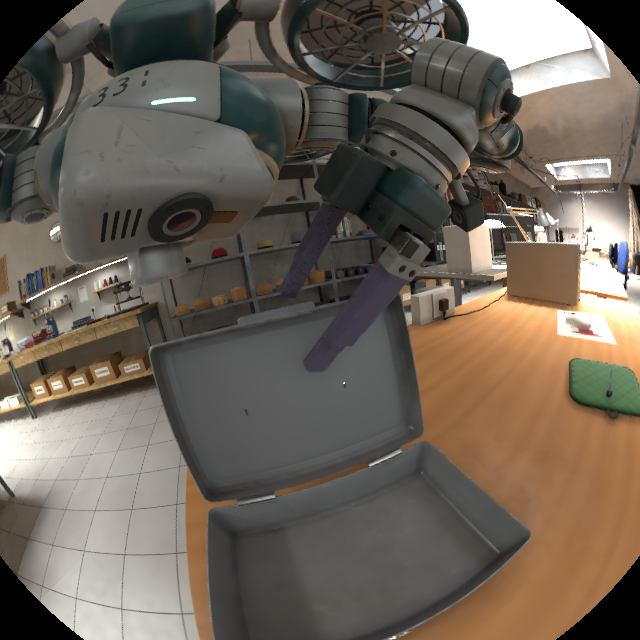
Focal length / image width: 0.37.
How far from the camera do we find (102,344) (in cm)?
223.1

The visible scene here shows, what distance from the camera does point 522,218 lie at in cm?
159.8

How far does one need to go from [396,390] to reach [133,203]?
282 millimetres

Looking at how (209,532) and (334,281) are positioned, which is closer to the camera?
(209,532)

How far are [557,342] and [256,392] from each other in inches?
28.01

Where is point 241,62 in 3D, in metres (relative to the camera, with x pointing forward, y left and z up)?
(1.071, 0.651, 2.137)

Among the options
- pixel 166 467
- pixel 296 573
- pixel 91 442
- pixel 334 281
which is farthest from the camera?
pixel 334 281

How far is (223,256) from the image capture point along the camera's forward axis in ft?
7.779

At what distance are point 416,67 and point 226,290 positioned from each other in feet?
9.930

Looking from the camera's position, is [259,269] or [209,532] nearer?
[209,532]

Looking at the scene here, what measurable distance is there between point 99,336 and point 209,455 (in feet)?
8.578

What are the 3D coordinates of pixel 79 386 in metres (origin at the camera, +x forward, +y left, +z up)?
(1.691, 2.788, -0.771)

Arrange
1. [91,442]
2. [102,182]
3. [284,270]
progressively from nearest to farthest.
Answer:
[102,182] → [91,442] → [284,270]

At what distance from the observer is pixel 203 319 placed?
9.109 ft

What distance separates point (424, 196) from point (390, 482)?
0.280 m

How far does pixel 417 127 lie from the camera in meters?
0.088

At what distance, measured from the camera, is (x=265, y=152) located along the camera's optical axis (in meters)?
0.176

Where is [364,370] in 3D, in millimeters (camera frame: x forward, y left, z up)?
(248, -47, -54)

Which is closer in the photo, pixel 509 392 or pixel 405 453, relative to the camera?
pixel 405 453

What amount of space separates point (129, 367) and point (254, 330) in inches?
105.57

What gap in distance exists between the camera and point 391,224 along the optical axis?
112 millimetres

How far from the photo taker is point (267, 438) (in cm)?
21.9

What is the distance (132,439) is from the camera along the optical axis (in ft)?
4.181
